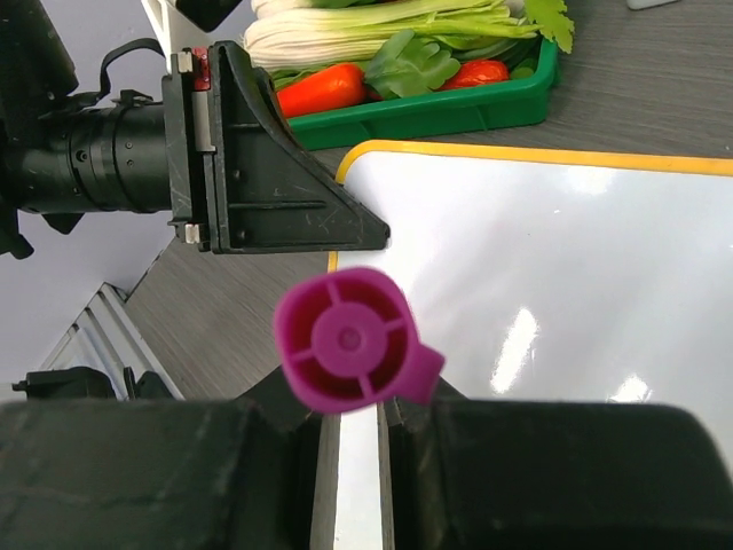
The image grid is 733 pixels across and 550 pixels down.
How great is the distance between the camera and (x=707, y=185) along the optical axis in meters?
0.153

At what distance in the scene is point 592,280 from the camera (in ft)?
0.608

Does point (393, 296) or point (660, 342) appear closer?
point (393, 296)

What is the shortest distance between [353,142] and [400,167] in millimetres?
280

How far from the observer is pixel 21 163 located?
0.222 meters

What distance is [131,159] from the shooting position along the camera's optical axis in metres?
0.217

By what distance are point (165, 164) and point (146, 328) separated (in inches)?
16.18

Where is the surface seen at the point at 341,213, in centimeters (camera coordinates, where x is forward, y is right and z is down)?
(22.8, -1.3, -3.1)

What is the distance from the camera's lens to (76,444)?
3.2 centimetres

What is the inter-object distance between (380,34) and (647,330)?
375 mm

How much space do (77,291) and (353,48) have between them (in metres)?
0.507

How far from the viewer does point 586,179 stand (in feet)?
0.583

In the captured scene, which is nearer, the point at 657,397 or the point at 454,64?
the point at 657,397

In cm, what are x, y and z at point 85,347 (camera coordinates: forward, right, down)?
(61.0, -38.9, 10.0)

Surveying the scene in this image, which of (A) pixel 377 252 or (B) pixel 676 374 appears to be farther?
(A) pixel 377 252

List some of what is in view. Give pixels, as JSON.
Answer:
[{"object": "magenta marker", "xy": [344, 340]}]

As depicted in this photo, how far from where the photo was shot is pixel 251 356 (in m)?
0.457

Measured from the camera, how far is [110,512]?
3.0 cm
